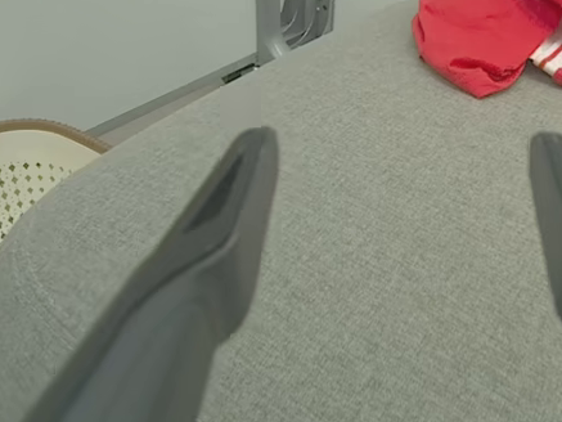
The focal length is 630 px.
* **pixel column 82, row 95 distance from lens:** 0.799 metres
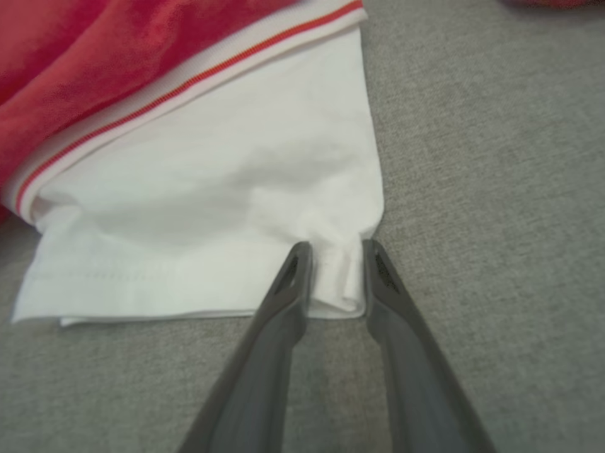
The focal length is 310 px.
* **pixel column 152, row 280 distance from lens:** 0.101 metres
